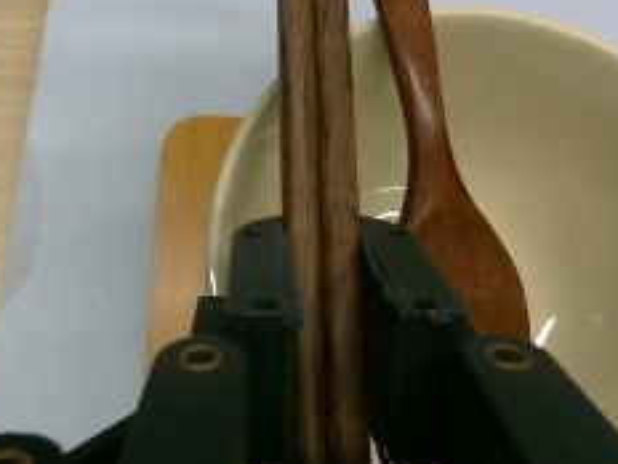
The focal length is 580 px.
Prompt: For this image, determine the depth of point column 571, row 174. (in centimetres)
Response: 15.9 centimetres or so.

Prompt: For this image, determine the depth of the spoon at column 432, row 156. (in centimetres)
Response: 11.4 centimetres or so.

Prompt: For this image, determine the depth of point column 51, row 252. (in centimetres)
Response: 17.1 centimetres or so.

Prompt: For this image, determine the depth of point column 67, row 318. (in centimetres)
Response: 16.5 centimetres or so.

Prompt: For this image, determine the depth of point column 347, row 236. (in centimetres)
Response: 9.4 centimetres or so.

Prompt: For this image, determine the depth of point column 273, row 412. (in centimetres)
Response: 7.7 centimetres or so.

